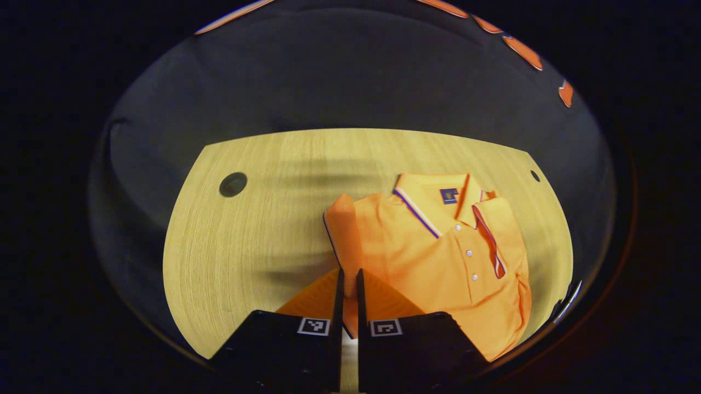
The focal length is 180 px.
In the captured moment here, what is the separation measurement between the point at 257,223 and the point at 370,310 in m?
0.207

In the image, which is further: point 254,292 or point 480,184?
point 480,184

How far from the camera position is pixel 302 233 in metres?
0.222

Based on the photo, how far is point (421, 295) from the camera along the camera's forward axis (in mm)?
176

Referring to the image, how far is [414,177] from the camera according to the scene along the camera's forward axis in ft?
0.913

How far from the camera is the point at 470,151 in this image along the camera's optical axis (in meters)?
0.358

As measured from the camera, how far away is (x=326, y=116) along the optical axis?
31.9 centimetres

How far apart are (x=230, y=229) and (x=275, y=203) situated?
8.6cm

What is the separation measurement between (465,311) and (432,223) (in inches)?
6.50

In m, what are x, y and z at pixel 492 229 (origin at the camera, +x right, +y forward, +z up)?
(0.244, 0.224, -0.056)

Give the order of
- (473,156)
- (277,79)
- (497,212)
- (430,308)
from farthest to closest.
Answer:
(473,156) → (497,212) → (277,79) → (430,308)

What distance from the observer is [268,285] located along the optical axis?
0.583ft

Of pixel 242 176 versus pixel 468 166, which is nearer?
pixel 242 176

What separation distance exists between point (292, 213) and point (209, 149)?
0.328 metres

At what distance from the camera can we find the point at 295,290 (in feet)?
0.586

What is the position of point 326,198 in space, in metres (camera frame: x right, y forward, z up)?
(-0.036, 0.255, 0.004)

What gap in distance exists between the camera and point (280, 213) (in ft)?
0.776

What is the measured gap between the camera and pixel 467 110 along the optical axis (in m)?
0.286

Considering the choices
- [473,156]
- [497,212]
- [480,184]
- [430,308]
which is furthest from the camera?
[473,156]

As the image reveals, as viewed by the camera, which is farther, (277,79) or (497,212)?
(497,212)

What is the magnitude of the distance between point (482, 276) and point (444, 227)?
117mm

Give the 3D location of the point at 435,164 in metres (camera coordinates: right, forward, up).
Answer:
(0.170, 0.315, 0.083)

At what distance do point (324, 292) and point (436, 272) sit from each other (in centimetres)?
16.5
